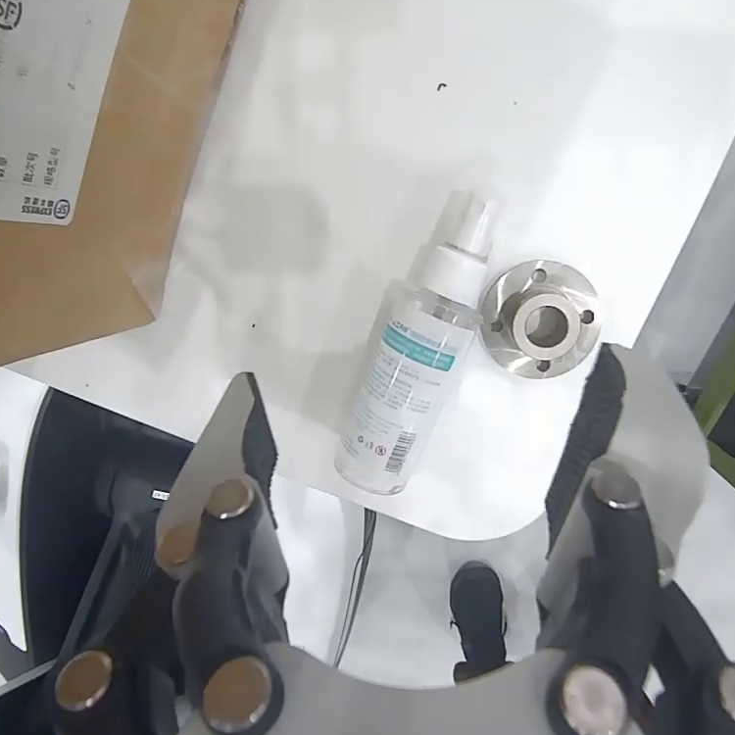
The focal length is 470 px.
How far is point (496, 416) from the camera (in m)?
0.243
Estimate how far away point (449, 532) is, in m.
0.264
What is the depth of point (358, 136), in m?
0.214
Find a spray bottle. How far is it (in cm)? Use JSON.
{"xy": [428, 320], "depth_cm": 20.1}
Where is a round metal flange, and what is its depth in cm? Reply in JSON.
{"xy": [542, 314], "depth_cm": 22.4}
